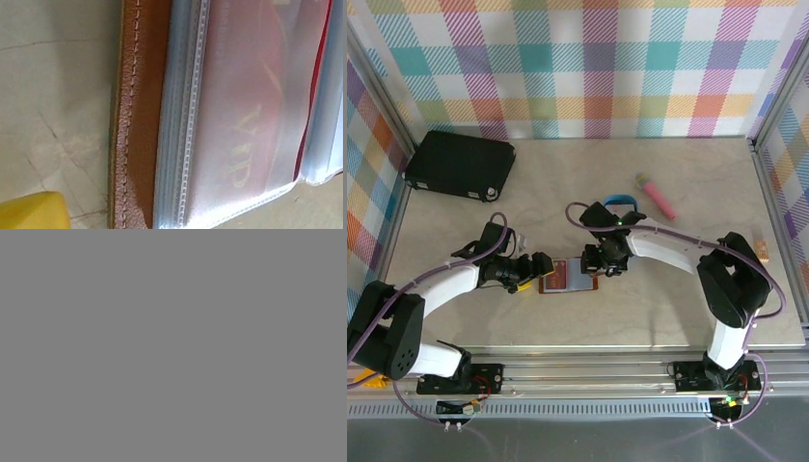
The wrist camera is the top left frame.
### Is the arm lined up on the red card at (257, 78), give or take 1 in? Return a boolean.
True

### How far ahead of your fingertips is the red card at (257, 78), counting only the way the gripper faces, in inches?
Roughly 1.7 in

